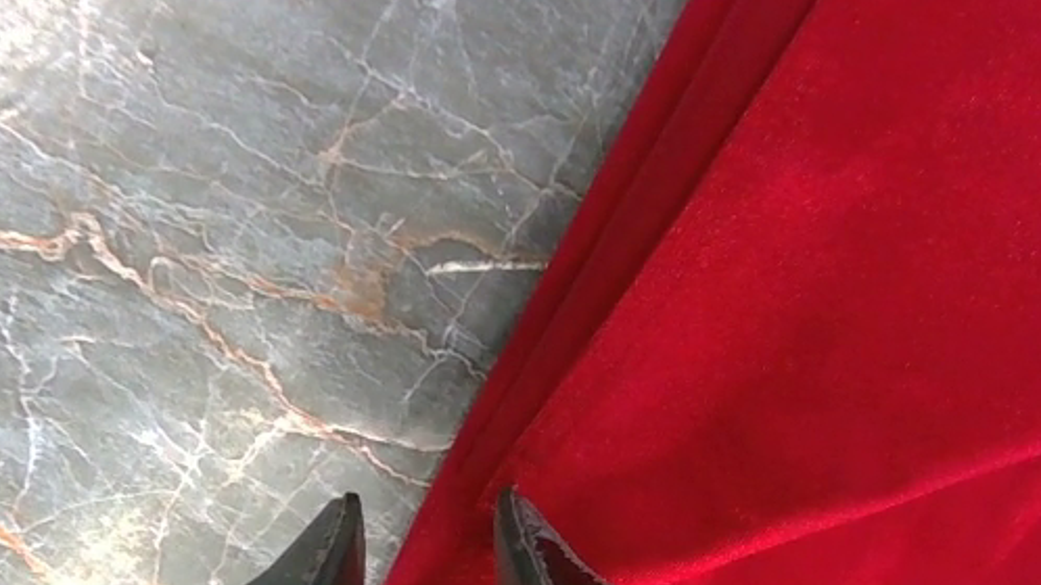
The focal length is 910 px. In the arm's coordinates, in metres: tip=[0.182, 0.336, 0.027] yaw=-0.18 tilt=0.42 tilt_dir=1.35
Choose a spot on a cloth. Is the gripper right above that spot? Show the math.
Cloth: pixel (901, 406)
Going straight down, the gripper lands at: (428, 462)
Error right in the image: about 0.082 m
Error up in the image: about 0.014 m
Image right, in the arm's axes = (cos(yaw), sin(yaw)) = (cos(-0.18), sin(-0.18)) = (0.984, -0.179)
Image up, in the arm's axes = (-sin(yaw), cos(yaw)) = (0.179, 0.984)
Move = error right * image right + error up * image up = 0.082 * (0.984, -0.179) + 0.014 * (0.179, 0.984) = (0.083, -0.001) m
New position = tip + move = (0.182, 0.336) + (0.083, -0.001) = (0.265, 0.335) m
Distance to move = sqrt(0.083^2 + (-0.001)^2) = 0.083 m
Lined up (within 0.02 m)? 0.083 >= 0.02, so no
